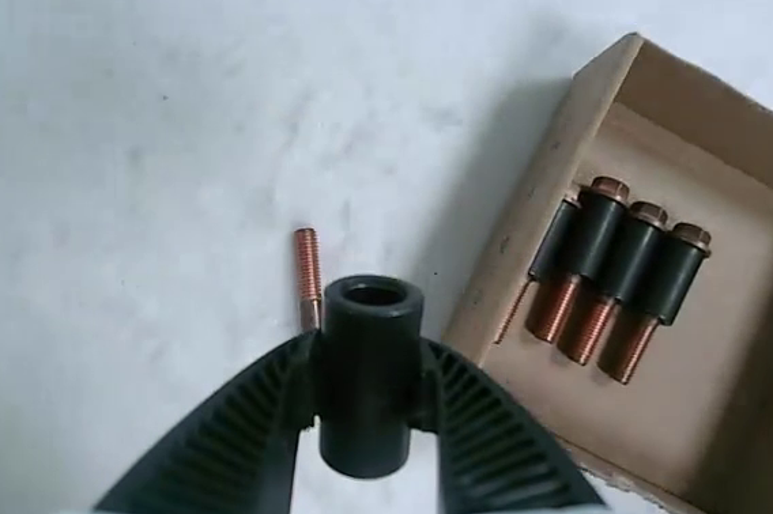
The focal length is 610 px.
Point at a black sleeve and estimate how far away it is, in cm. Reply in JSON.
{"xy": [370, 397], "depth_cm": 12.1}
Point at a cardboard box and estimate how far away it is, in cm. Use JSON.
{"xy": [743, 186], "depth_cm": 28.1}
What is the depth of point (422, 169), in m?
0.263
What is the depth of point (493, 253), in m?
0.249
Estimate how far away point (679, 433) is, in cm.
27.3
